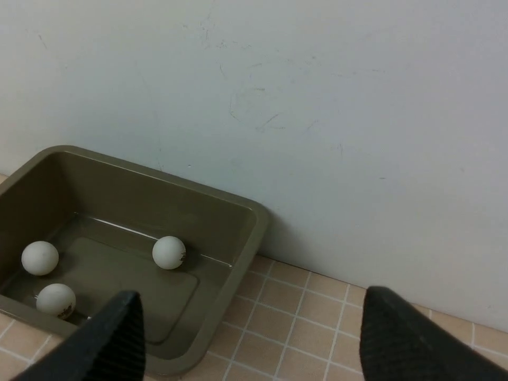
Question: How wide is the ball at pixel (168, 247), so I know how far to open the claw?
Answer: 3.9 cm

